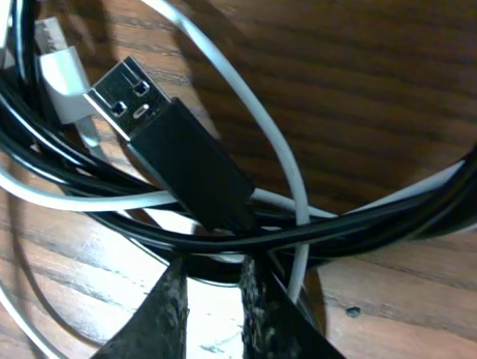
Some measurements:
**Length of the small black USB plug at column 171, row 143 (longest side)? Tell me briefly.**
Roughly 4.9 centimeters.

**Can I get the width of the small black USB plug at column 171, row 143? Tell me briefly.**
I'd say 1.5 centimeters.

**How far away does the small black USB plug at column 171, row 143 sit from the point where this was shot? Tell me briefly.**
7.5 centimeters from the camera.

